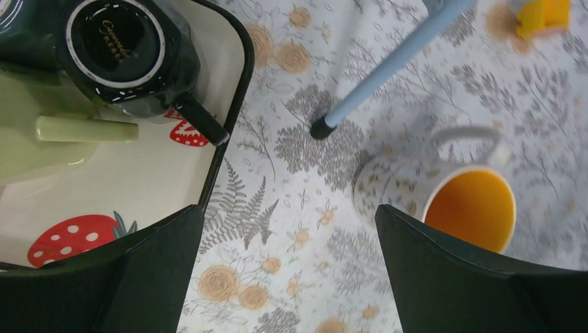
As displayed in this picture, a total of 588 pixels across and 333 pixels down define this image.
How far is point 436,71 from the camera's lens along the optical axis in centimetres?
32.9

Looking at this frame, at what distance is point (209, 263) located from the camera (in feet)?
0.981

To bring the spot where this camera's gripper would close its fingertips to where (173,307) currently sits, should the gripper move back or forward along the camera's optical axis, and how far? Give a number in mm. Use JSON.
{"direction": "back", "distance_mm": 37}

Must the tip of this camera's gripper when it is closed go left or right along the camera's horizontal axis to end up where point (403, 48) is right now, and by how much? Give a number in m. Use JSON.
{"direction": "right", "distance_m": 0.074}

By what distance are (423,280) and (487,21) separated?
1.182 ft

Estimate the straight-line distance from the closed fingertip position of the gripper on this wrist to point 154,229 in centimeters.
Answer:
6.5

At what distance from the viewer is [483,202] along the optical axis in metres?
0.238

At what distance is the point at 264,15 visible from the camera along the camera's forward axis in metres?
0.278

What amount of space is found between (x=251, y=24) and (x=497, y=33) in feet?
0.929

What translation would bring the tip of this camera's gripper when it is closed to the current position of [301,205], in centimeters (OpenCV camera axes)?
(0.8, 1.9, 16.4)

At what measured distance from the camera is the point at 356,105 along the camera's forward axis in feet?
0.822

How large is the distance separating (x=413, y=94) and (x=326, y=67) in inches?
4.09

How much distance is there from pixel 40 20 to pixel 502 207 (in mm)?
340

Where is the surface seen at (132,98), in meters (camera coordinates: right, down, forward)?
(-0.089, -0.039, 0.162)

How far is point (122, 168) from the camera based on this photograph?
0.870 ft

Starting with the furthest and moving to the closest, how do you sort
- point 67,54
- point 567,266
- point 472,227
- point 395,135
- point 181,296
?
point 567,266 → point 395,135 → point 472,227 → point 67,54 → point 181,296

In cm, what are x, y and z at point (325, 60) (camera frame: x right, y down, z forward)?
(3.0, -10.9, 29.8)

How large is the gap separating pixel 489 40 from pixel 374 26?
147mm

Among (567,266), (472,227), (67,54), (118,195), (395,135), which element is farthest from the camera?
(567,266)

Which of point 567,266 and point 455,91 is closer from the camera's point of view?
point 455,91

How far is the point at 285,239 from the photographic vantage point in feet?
1.032

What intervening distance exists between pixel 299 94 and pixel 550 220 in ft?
1.271

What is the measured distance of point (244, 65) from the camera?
0.265 m

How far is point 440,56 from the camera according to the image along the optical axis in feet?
1.076

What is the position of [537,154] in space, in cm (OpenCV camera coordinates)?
(31.1, -2.0, 38.0)

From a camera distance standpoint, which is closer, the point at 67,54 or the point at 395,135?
the point at 67,54

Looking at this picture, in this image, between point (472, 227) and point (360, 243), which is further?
point (360, 243)
